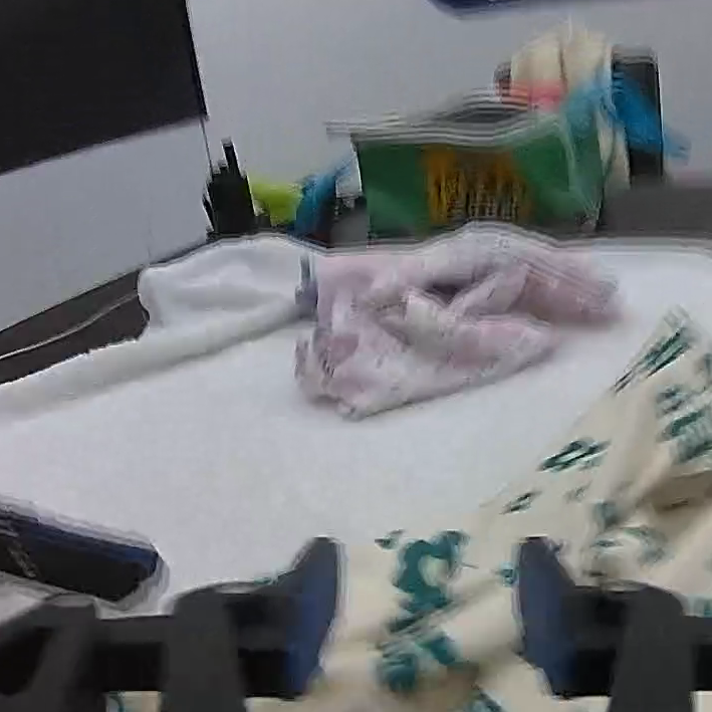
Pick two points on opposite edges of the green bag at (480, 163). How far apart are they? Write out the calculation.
Real size ≈ 29.0 cm
Edges: (359, 167), (602, 160)
Size in the image = √((602 - 359)² + (167 - 160)²) = 243 px
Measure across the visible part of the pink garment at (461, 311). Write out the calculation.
Real size ≈ 22.6 cm
Edges: (297, 346), (613, 280)
Size in the image = √((613 - 297)² + (346 - 280)²) = 323 px
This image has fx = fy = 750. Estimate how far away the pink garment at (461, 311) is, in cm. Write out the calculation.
Distance = focal length · real size / size in the image = 750 · 22.6 / 323 = 52.5 cm
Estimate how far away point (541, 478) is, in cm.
31.1
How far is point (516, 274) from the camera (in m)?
0.511
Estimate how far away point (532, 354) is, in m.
0.479
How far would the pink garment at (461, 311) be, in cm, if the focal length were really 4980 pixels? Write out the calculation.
Distance = focal length · real size / size in the image = 4980 · 22.6 / 323 = 348.4 cm
